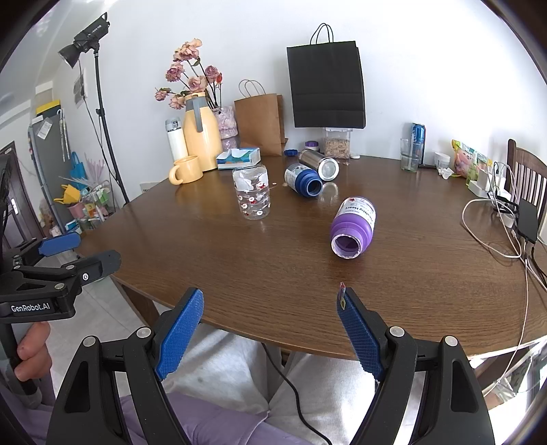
### Check whether the distance from the camera to the spot at (250, 79) is below 40 cm.
No.

### Can you tell how far the spot at (374, 227) is from the camera in cm?
35.5

### What depth does the camera see the spot at (256, 243) at in cm?
35.3

### From the camera's point of view, is the spot at (150, 262) more than 10 cm away?
Yes.

### Check whether the distance from the camera to the spot at (294, 255) is below 70 cm.
Yes.

### I'd like the distance from the camera to the spot at (427, 309). Give it in cm.
19.8

### Where along the depth axis is the spot at (324, 137), counting from the camera in cm?
71.9

